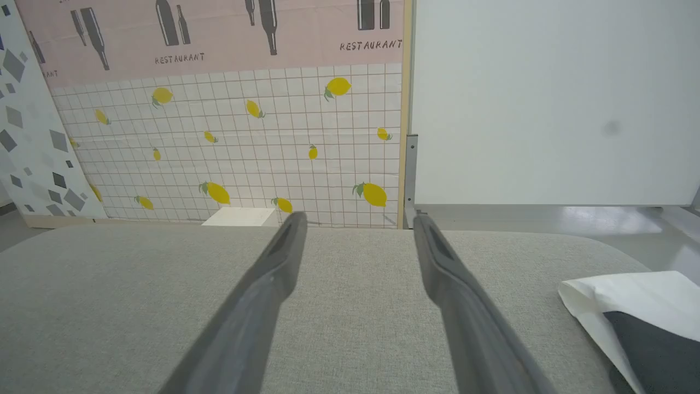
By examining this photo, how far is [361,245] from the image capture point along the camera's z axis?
38.0cm

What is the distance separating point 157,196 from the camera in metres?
1.025

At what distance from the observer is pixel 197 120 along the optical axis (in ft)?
2.843

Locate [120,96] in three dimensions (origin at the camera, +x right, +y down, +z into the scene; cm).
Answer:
(-76.1, -33.2, 86.1)

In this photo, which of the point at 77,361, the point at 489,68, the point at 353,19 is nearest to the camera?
the point at 77,361

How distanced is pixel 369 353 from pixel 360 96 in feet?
2.231

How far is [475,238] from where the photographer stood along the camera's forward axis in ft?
1.305

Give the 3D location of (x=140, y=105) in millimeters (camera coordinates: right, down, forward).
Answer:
(-692, -300, 869)

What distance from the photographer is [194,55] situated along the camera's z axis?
780 millimetres

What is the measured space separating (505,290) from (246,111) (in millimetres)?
816

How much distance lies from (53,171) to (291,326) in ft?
4.555

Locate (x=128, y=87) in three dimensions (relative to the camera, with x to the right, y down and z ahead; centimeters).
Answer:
(-72.0, -35.3, 84.6)

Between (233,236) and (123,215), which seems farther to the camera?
(123,215)

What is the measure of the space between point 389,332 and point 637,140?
1.150 m

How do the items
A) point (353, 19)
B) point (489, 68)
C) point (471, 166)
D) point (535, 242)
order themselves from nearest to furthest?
1. point (535, 242)
2. point (353, 19)
3. point (489, 68)
4. point (471, 166)

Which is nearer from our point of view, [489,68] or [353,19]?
[353,19]

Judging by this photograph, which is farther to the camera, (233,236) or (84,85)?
(84,85)

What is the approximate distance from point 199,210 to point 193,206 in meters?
0.027

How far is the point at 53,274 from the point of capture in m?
0.348

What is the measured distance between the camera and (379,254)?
0.361 m

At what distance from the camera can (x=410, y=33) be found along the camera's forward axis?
694mm

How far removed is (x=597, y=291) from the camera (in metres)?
0.253

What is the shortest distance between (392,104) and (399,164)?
0.183 metres
